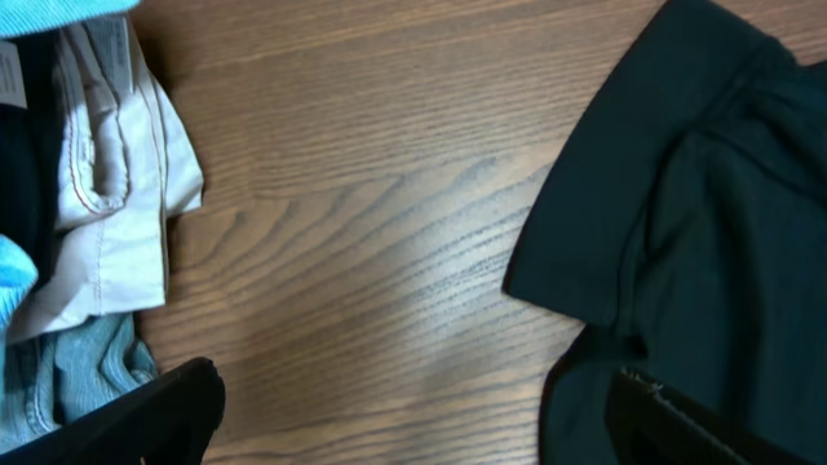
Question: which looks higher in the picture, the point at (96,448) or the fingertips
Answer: the fingertips

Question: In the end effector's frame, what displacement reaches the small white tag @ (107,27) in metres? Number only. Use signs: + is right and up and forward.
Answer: -0.153, 0.073, 0.161

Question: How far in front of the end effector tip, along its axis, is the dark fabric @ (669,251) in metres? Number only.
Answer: 0.136

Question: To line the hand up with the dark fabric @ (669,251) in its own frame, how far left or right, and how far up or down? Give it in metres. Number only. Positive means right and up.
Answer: 0.144, -0.040

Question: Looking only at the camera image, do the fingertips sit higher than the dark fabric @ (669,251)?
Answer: no

